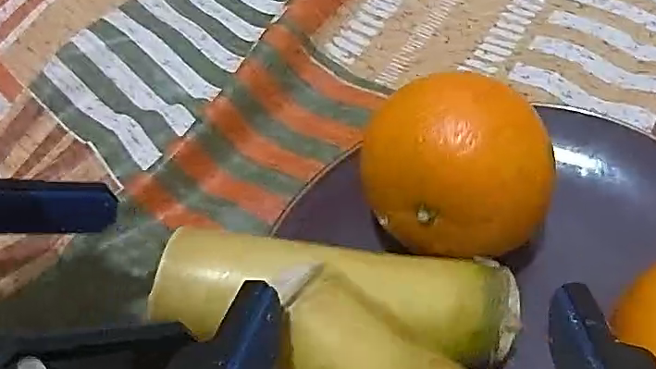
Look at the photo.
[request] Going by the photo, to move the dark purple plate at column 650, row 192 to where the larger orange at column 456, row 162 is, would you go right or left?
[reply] left
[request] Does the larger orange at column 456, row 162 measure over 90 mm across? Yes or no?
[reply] no
